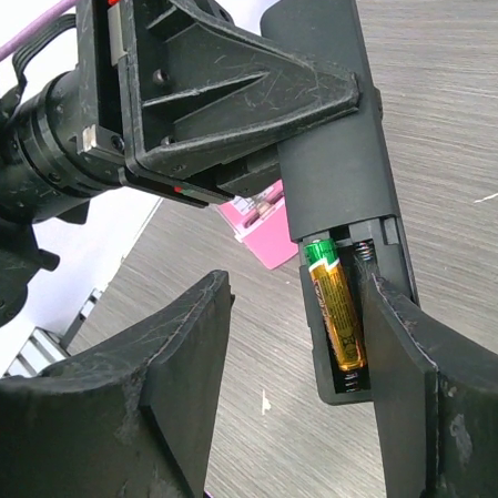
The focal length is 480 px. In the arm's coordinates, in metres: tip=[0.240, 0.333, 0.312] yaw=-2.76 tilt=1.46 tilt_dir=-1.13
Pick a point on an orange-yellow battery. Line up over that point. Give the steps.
Orange-yellow battery: at (333, 293)
Going straight down, the gripper lands at: (312, 301)
Gap right in the picture ≈ 0.009 m
Gap up in the picture ≈ 0.000 m
Picture right, in the arm's axes = (cos(yaw), sin(yaw)) = (cos(-2.76), sin(-2.76)) = (-0.928, -0.372)
Picture up, in the arm's axes = (-sin(yaw), cos(yaw)) = (0.372, -0.928)
Move = gap right × picture right + gap up × picture up = 0.009 × (-0.928, -0.372) + 0.000 × (0.372, -0.928) = (-0.008, -0.003) m
Goal = tip + move = (0.240, 0.333) + (-0.008, -0.003) = (0.232, 0.330) m
Distance to move = √((-0.008)² + (-0.003)²) = 0.009 m
Lined up before moving (within 0.02 m)? 0.009 < 0.02, so yes
